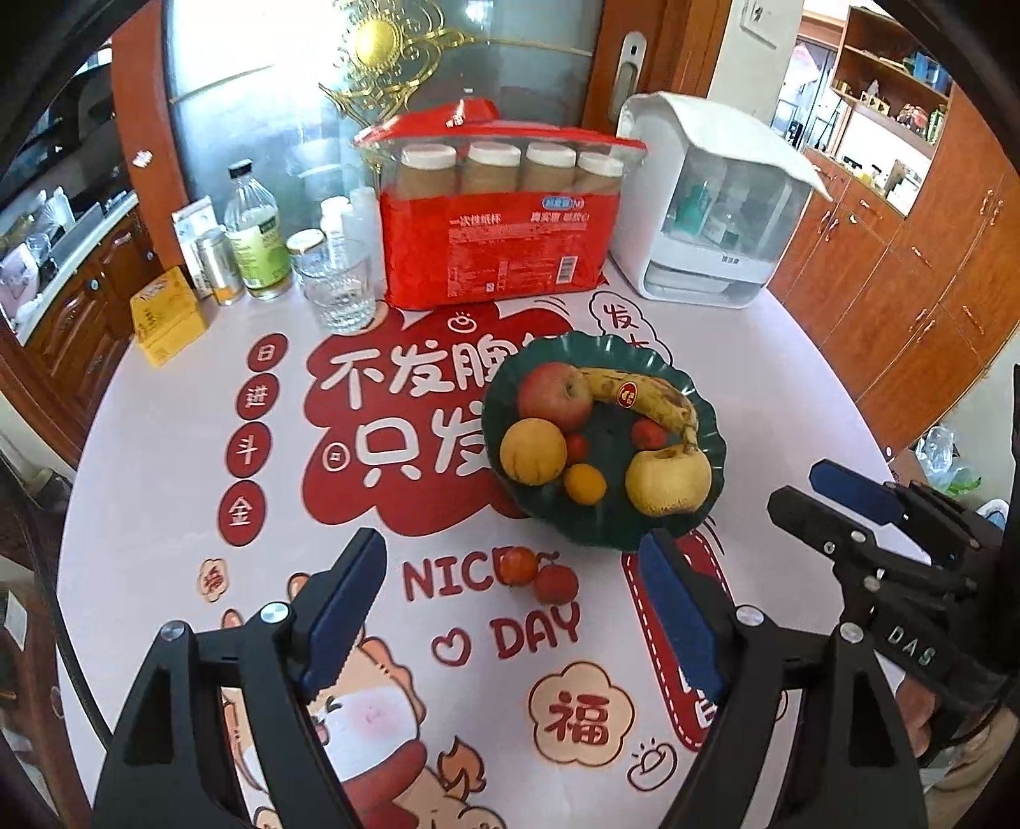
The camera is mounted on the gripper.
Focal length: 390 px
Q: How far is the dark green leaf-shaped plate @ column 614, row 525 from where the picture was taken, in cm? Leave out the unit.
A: 30.9
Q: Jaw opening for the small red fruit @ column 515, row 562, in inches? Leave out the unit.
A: 1.2
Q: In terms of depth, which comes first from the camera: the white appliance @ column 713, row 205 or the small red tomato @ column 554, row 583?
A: small red tomato
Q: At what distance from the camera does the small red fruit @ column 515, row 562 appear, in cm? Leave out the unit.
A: 27.6
